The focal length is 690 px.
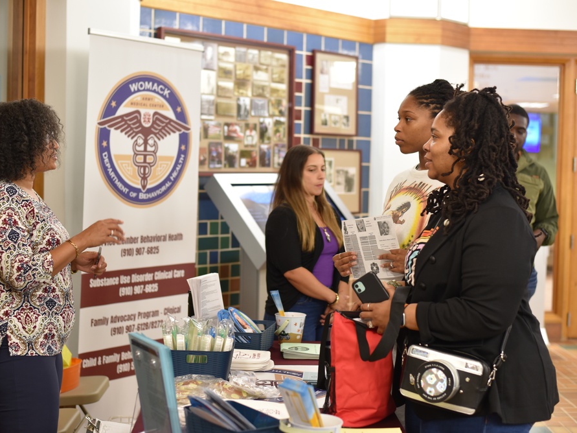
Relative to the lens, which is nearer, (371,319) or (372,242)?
(371,319)

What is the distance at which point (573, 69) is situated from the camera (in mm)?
6507

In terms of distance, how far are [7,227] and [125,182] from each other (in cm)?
158

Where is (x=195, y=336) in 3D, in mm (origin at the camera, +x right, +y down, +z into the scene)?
(-274, 352, 2027)

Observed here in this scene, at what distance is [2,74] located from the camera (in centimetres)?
355

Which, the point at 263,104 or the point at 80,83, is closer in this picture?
the point at 80,83

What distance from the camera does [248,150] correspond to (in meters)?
5.11

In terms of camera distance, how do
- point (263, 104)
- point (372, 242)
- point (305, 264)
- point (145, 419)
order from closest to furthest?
point (145, 419), point (372, 242), point (305, 264), point (263, 104)

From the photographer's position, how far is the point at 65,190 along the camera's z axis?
378 cm

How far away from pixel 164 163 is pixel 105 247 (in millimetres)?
613

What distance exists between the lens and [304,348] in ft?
8.18

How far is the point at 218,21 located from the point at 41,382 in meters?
3.29

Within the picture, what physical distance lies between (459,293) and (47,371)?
1.44m

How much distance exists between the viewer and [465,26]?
6039mm

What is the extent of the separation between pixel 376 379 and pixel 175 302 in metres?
2.47

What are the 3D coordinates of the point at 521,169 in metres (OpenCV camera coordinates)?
(1.57, -0.32, 4.67)

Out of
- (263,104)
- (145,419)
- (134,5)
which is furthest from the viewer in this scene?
(263,104)

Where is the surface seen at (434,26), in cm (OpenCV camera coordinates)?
(121, -157, 573)

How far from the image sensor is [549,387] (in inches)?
68.0

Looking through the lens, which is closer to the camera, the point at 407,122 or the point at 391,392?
the point at 391,392

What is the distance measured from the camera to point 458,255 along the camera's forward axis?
172 cm

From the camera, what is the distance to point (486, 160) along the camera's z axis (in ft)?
5.71

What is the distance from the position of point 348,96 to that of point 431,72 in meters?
0.73
